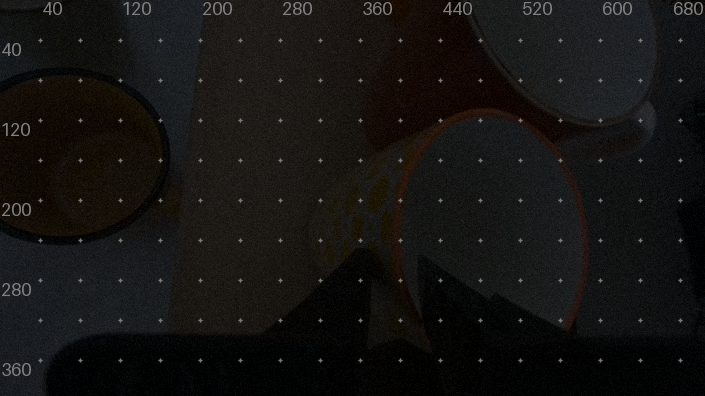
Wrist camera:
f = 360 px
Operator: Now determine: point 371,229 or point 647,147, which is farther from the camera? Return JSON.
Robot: {"estimate": "point 647,147"}
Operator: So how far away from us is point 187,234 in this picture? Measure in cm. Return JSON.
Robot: {"estimate_cm": 18.2}
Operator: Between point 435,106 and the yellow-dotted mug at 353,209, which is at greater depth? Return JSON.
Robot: {"estimate": "point 435,106"}
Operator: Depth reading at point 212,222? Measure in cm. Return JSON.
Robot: {"estimate_cm": 18.6}
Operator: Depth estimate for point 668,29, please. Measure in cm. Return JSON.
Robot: {"estimate_cm": 199.8}
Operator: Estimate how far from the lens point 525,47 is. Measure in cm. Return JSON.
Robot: {"estimate_cm": 11.1}
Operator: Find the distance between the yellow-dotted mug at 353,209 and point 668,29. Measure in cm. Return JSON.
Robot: {"estimate_cm": 276.1}
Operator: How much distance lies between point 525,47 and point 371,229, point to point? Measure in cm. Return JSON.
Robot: {"estimate_cm": 7.5}
